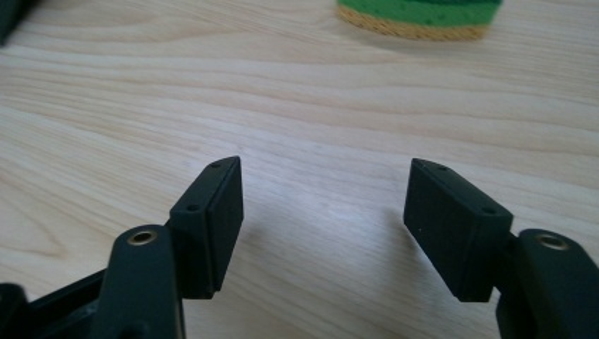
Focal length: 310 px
Measure how far pixel (345, 325) and pixel (448, 252) are from each other. I need it in millimetres.
43 millimetres
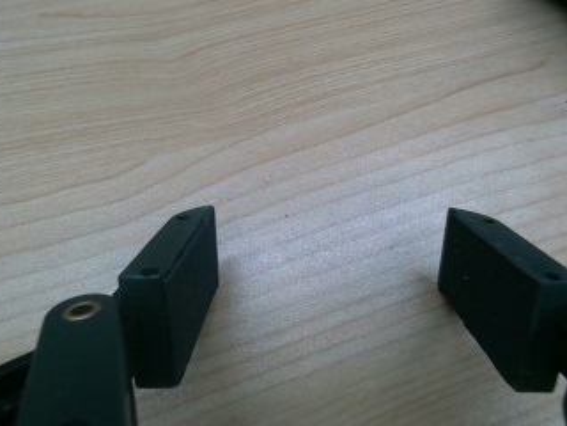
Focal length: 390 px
Measure how far pixel (225, 295) and pixel (181, 203) are from each other. I need it in millimetres.
34 millimetres
